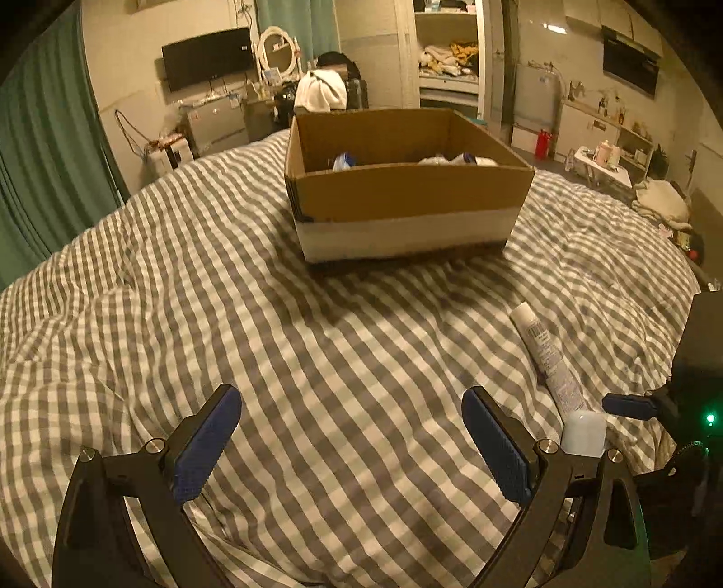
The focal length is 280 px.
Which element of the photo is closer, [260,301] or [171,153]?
[260,301]

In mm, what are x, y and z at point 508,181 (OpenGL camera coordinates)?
(138, 112, -198)

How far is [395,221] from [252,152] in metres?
0.399

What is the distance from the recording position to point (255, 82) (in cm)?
160.2

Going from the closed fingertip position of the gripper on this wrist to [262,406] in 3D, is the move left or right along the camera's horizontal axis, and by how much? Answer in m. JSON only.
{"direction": "left", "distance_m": 0.057}

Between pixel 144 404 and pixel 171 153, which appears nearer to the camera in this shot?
pixel 144 404

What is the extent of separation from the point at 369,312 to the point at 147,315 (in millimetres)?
220

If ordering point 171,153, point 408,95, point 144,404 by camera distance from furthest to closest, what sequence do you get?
point 408,95 → point 171,153 → point 144,404

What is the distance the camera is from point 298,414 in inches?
6.34

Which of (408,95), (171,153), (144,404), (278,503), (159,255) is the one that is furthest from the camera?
(408,95)

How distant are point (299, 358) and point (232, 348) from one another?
5.0 cm

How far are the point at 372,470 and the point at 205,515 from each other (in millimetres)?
122

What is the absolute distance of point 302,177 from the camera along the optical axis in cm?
17.5

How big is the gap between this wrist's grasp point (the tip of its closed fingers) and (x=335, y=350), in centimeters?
5.8

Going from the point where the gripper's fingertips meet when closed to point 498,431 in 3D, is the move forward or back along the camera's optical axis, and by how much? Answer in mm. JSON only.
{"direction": "back", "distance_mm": 55}

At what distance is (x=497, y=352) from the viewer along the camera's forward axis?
19.3cm

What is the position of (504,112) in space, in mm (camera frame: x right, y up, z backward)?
(1589, 2037, -2021)

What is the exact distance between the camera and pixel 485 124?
142.9cm

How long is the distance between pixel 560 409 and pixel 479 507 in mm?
106

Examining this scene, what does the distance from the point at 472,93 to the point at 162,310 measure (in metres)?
2.548

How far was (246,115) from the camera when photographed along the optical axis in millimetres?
1677

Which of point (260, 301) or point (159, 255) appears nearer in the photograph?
point (260, 301)

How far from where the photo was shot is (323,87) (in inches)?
40.46

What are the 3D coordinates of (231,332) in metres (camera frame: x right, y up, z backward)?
(-0.091, -0.018, -0.195)

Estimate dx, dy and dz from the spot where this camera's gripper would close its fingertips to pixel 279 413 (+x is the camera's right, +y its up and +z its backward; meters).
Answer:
(-0.045, -0.031, -0.031)

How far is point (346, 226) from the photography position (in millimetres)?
215

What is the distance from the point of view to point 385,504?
0.129 metres
